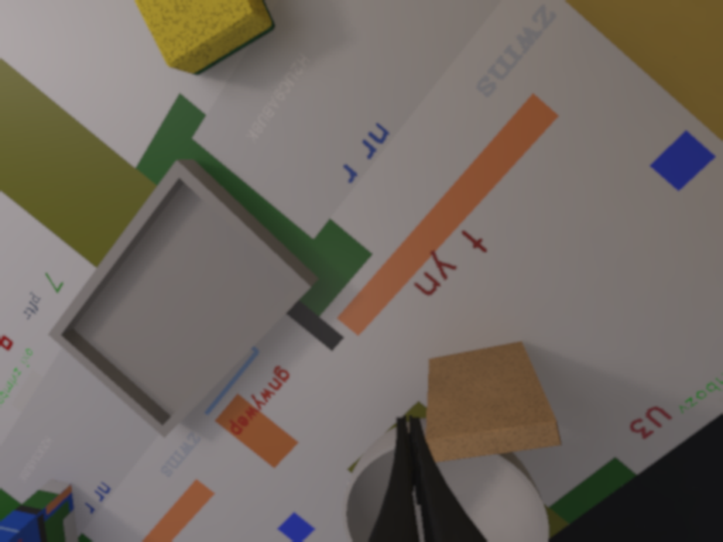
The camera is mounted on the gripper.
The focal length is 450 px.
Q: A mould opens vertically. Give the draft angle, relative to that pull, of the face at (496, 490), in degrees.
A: 45
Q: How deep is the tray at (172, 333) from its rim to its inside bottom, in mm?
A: 12
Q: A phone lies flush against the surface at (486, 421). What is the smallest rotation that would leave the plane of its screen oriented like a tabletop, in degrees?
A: 90
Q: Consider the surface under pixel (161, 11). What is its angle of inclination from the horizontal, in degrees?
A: 0
